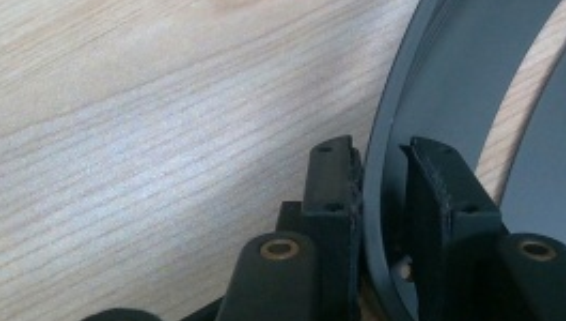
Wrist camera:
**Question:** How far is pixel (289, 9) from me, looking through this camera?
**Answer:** 5.0 inches

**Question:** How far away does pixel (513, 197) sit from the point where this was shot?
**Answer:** 4.3 inches

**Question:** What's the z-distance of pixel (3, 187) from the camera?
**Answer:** 4.8 inches

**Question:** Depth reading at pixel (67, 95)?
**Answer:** 5.0 inches

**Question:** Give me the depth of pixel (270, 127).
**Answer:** 4.7 inches

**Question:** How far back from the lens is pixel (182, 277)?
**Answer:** 4.5 inches

